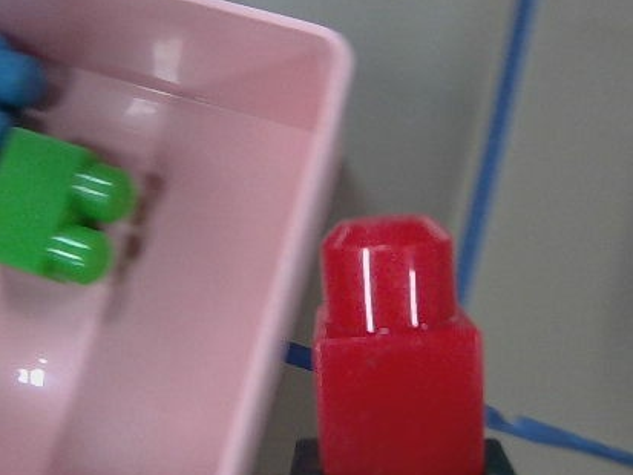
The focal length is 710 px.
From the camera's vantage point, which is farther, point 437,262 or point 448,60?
point 448,60

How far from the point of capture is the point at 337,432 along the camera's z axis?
0.127 metres

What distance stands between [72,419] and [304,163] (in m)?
0.165

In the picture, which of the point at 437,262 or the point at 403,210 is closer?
the point at 437,262

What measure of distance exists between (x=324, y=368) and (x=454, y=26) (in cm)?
27.8

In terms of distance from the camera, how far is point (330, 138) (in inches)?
10.15

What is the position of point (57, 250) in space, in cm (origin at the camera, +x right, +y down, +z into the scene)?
(-11.7, 0.6, 32.8)

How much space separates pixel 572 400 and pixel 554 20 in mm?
189

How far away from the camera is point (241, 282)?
13.70 inches

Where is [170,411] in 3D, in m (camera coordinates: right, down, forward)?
(-0.068, 0.082, 0.340)

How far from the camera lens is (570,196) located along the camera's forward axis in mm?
342

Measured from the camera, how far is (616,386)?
12.78 inches

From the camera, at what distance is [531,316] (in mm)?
334

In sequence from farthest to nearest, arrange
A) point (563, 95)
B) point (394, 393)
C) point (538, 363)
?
point (563, 95)
point (538, 363)
point (394, 393)

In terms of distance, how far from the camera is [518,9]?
0.360 metres

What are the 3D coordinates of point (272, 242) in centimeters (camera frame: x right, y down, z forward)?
(-2.2, 0.3, 35.0)

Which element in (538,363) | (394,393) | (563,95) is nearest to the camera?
(394,393)

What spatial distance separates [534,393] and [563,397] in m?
0.013

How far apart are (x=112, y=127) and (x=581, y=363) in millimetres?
258

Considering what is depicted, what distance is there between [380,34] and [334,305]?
10.32 inches

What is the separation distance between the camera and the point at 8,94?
35.5cm

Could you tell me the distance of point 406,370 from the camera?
0.411 feet
